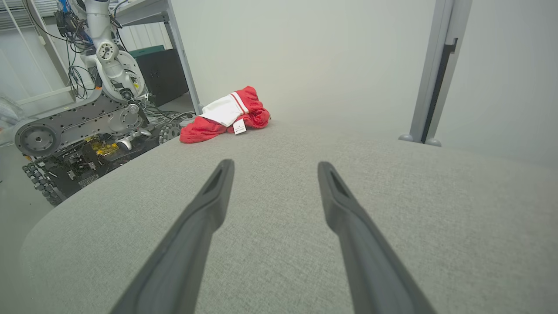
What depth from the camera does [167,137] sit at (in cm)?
103.2

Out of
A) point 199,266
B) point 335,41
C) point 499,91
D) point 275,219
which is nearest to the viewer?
point 199,266

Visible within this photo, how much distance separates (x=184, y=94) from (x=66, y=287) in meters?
2.337

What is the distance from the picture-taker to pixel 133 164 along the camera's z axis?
0.429 meters

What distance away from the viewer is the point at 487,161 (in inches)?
11.99

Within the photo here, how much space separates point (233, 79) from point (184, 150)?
596mm

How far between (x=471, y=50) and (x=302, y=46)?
17.34 inches

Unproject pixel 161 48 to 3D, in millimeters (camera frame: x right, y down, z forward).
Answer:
(-1129, -1033, 2049)

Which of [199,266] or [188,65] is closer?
[199,266]

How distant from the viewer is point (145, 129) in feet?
3.617

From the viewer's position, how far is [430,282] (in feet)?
0.554

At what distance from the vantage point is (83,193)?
36.4 cm

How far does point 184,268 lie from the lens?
0.060 metres

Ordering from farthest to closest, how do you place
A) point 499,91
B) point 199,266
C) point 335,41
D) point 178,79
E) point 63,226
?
point 178,79, point 335,41, point 499,91, point 63,226, point 199,266

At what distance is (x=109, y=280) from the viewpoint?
0.717ft

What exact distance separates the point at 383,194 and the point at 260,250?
0.160m

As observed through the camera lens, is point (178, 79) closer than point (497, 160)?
No

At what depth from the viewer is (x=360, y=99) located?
66.3 centimetres

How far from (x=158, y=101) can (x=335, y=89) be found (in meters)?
1.830

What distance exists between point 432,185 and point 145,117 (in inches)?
47.33

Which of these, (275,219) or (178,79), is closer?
(275,219)

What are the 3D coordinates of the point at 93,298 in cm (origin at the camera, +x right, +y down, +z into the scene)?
(-18.9, 14.7, 20.7)

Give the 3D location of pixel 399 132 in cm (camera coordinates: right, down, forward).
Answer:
(37.0, -6.8, 64.6)
